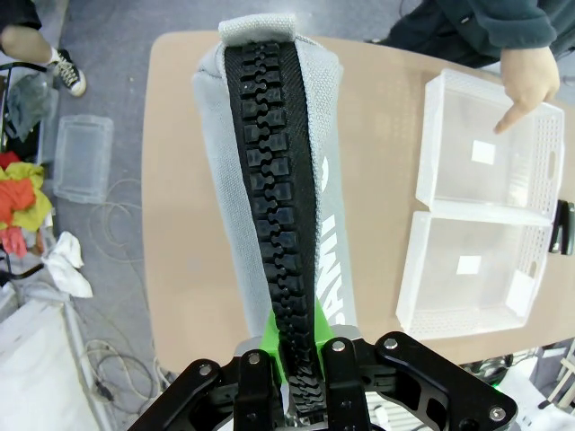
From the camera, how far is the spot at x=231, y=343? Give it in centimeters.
54.4
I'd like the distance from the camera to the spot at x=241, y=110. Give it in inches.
3.9
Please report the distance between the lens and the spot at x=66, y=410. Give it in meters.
1.228
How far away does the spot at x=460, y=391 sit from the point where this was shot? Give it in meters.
0.075
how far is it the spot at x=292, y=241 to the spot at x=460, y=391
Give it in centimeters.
7.0
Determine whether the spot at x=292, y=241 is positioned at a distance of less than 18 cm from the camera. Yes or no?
Yes
